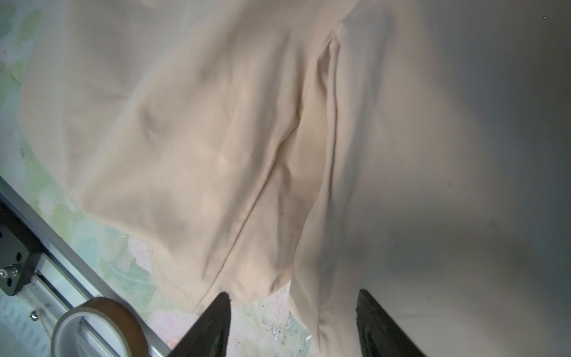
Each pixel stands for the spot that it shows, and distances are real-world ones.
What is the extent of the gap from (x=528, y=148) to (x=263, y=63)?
0.504ft

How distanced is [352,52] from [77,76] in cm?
21.4

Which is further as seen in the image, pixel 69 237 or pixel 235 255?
pixel 69 237

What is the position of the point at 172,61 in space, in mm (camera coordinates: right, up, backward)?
(-70, 68, -119)

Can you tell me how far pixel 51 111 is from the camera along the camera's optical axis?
0.572 ft

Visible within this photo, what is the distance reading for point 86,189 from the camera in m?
0.152

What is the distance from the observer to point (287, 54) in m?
0.115

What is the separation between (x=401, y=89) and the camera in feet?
0.377

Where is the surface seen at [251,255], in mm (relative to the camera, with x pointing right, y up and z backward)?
(-27, -46, -141)

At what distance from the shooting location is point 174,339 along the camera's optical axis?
0.183 m

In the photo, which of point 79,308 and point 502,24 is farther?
point 79,308

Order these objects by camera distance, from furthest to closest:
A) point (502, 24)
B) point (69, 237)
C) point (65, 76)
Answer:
point (69, 237), point (65, 76), point (502, 24)

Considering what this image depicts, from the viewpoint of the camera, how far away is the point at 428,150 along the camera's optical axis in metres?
0.116

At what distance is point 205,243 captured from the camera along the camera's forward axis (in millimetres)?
140

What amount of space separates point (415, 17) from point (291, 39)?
2.75 inches

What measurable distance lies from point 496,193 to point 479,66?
0.068m

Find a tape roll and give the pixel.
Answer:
[98,327]

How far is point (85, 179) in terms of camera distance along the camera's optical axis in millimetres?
153
